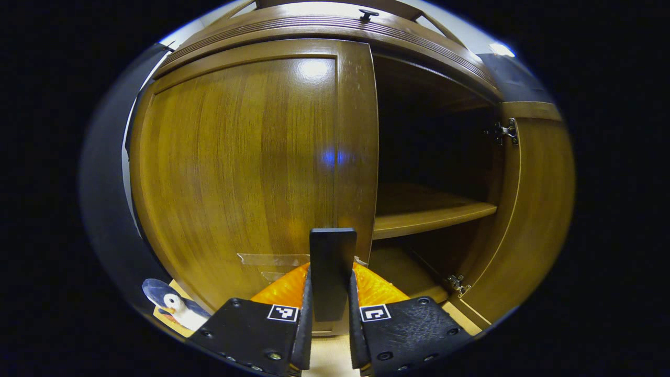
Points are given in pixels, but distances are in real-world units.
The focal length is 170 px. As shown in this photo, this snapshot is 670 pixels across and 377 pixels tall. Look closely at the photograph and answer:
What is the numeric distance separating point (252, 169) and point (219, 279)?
0.17m

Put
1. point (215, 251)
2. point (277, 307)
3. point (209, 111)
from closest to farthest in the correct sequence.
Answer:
1. point (277, 307)
2. point (209, 111)
3. point (215, 251)

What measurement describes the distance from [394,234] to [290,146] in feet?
0.46

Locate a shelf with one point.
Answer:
(429, 212)

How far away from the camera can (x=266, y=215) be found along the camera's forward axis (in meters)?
0.13

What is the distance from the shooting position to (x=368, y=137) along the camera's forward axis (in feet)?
0.41

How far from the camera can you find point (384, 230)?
0.16m

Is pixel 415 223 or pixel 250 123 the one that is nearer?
pixel 250 123

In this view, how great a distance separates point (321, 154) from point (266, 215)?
2.94 inches

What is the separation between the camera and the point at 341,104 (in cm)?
11.8

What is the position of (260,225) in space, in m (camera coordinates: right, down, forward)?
(-0.064, 0.035, 0.135)

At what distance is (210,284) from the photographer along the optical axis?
145mm

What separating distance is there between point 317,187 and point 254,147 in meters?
0.06

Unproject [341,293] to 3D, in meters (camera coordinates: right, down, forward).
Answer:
(0.006, 0.101, 0.119)

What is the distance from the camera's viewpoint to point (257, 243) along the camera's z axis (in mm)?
138

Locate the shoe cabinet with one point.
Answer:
(335,26)

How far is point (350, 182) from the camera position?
0.437 ft

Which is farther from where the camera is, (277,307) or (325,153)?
(325,153)

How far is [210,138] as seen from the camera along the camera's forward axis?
4.18 inches
